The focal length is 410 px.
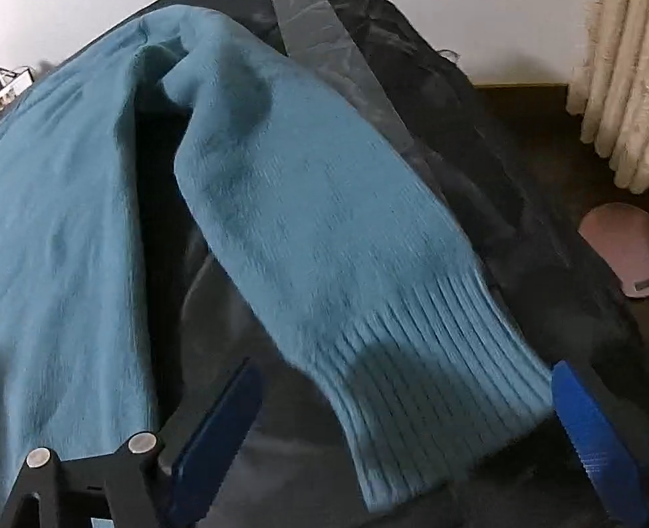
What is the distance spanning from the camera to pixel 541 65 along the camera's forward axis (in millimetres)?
887

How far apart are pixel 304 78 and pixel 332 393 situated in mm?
195

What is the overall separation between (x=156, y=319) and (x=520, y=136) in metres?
1.132

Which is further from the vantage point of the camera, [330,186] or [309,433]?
[330,186]

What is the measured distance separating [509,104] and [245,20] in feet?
3.097

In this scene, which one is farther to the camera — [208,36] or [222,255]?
[208,36]

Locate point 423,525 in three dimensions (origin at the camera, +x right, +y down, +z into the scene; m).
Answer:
(0.034, 0.104, 0.135)

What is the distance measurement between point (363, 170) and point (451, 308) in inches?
3.32

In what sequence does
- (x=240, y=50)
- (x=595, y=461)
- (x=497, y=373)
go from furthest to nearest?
(x=240, y=50) → (x=497, y=373) → (x=595, y=461)

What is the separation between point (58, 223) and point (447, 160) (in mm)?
282

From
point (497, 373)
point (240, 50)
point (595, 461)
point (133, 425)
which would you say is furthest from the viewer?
point (240, 50)

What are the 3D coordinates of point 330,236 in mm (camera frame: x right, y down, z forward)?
(3, -13, 192)

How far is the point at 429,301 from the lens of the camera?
16.5 cm

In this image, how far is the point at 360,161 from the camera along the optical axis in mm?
207

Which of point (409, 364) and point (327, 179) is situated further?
point (327, 179)

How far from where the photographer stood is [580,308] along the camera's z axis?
15.6 cm

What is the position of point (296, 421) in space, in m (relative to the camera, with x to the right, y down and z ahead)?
(-0.014, 0.067, 0.167)

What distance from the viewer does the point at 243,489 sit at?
159mm

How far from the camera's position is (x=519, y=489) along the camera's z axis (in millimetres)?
132

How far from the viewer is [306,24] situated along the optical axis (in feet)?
1.016

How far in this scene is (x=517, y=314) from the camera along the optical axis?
0.163 m

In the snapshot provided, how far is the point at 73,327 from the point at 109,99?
0.745 feet

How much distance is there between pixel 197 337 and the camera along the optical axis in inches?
7.55
